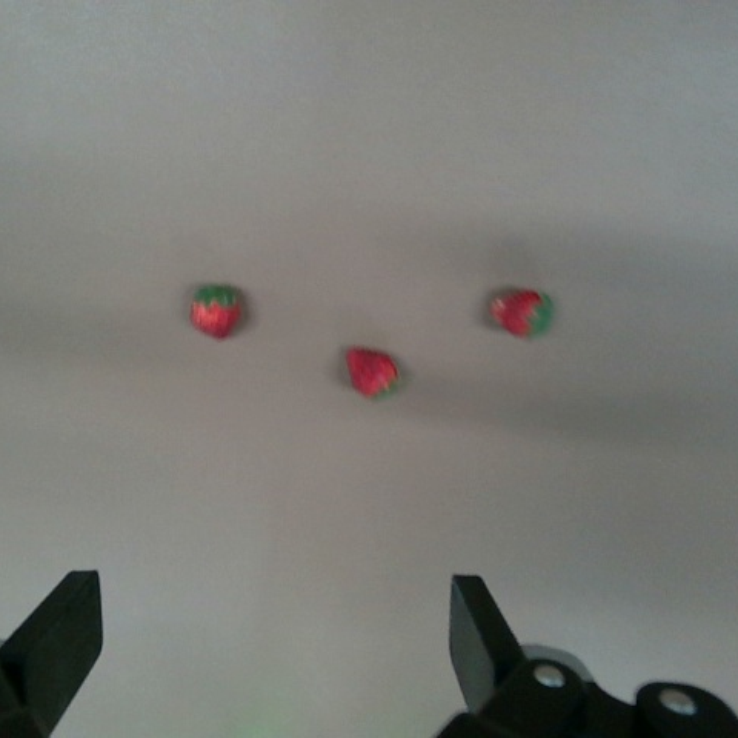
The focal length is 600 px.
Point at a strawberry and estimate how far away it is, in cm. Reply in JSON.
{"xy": [372, 369], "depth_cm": 39.0}
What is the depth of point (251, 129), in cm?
35.7
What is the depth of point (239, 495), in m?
0.461
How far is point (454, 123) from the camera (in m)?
0.348
